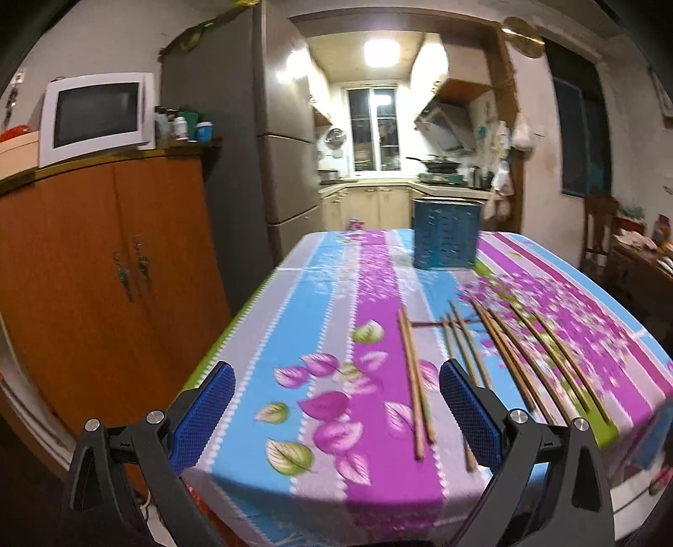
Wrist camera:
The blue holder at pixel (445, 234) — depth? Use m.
About 0.478 m.
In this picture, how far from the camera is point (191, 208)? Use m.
About 0.792 m.
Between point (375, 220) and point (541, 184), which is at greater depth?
Point (375, 220).
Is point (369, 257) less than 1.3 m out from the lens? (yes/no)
Yes.
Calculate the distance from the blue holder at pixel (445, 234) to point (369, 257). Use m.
About 0.194 m.
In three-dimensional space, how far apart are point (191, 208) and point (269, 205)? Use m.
About 0.299 m.
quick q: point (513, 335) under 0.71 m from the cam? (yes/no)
Yes.
